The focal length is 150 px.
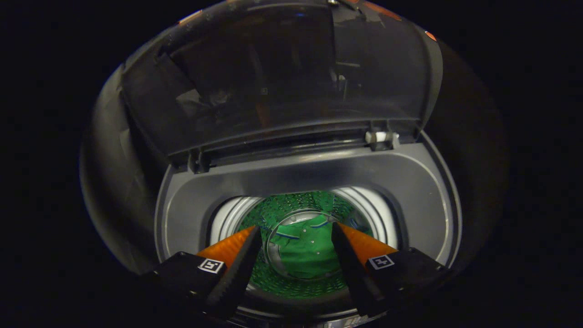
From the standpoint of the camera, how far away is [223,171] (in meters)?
0.18

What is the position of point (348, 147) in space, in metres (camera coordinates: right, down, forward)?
(0.064, -0.026, 0.169)

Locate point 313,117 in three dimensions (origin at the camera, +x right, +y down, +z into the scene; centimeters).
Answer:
(2.0, -6.5, 15.9)

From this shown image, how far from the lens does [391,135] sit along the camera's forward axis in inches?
6.00

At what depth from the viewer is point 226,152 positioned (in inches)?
7.46

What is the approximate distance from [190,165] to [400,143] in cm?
30.2

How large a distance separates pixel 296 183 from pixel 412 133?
0.669ft

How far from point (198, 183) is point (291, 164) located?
0.14m

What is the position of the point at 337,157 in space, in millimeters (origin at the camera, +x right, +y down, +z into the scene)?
(47, -12, 163)

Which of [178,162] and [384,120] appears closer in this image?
[384,120]

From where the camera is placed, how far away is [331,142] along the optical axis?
7.05 inches

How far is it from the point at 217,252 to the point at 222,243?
16 mm

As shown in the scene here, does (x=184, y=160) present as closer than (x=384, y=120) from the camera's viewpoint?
No

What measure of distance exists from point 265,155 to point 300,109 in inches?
3.06

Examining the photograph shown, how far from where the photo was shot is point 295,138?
0.585 feet

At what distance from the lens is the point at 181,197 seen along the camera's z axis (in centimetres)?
16.4

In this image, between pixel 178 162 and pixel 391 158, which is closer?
pixel 391 158

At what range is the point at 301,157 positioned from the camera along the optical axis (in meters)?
0.17

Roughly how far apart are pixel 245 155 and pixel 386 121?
19.6 cm

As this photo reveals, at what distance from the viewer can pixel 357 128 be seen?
0.547ft

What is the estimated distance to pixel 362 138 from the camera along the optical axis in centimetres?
17.3
